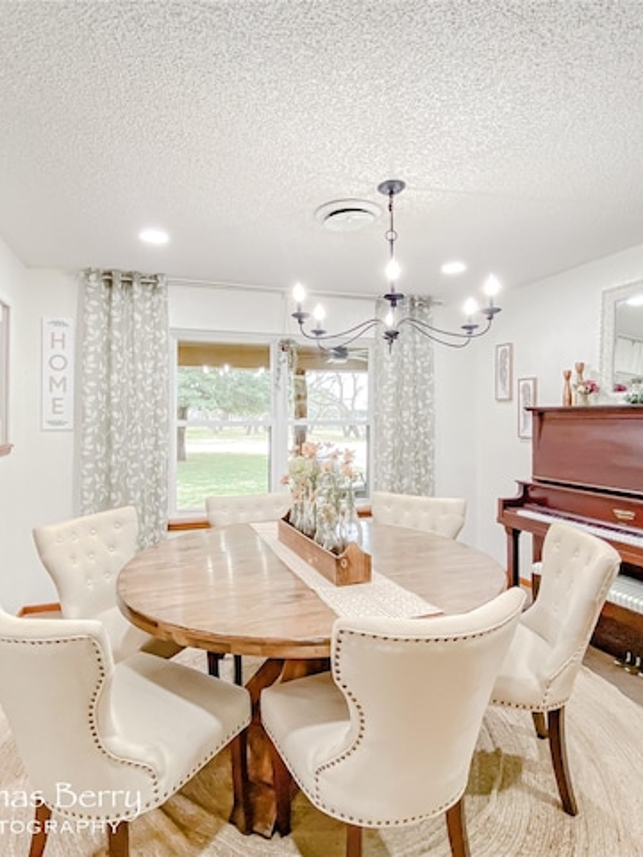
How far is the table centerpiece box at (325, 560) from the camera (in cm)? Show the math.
Edge pixels: (279, 538), (372, 567)
Physical span: about 34.8 cm
Apparent span = sqrt((372 - 279)^2 + (567 - 538)^2) = 97 px
Focal length: about 500 px
Distance from the camera = focal length * physical span / apparent span = 500 * 34.8 / 97 = 179.4 cm
